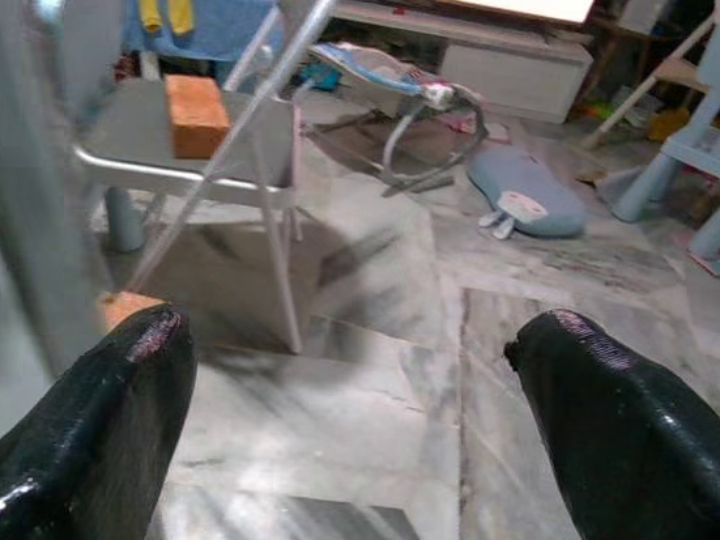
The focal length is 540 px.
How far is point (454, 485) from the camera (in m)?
0.961
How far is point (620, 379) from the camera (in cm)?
7.6
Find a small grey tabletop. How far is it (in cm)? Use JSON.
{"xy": [132, 123], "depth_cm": 94.0}
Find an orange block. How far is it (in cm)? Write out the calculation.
Pixel: (197, 115)
Opposite edges: (168, 119), (226, 112)
Size in pixels = sqrt((226 - 168)**2 + (119 - 112)**2) = 58 px
Real size ~ 10.0 cm
Distance = focal length * real size / size in pixels = 540 * 10.0 / 58 = 93.1 cm
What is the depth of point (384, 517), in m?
0.903
